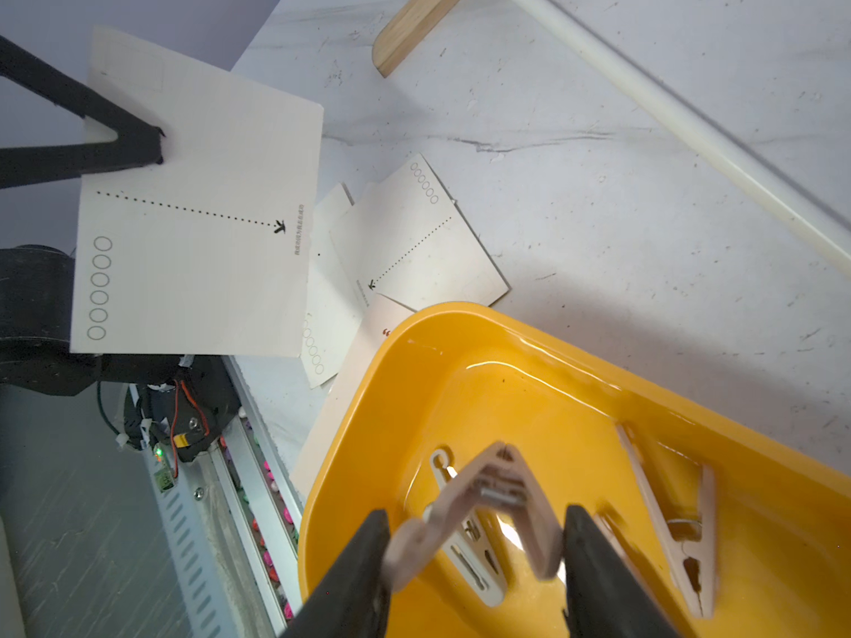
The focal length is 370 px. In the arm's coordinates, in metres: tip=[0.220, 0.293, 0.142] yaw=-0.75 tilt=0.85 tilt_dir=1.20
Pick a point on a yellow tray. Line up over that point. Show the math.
Yellow tray: pixel (463, 318)
Where the gripper would land: (481, 523)
Error right in the picture ≈ -0.031 m
Error up in the picture ≈ 0.073 m
Picture right, in the arm's axes = (cos(yaw), sin(yaw)) = (cos(-0.75), sin(-0.75)) = (0.732, -0.682)
Picture up, in the arm's axes = (-sin(yaw), cos(yaw)) = (0.682, 0.732)
Move = error right × picture right + error up × picture up = -0.031 × (0.732, -0.682) + 0.073 × (0.682, 0.732) = (0.027, 0.075) m
New position = tip + move = (0.220, 0.293) + (0.027, 0.075) = (0.247, 0.368) m
Length of the move = √(0.027² + 0.075²) = 0.080 m
Lined up before the move (within 0.02 m)? 0.080 ≥ 0.02, so no
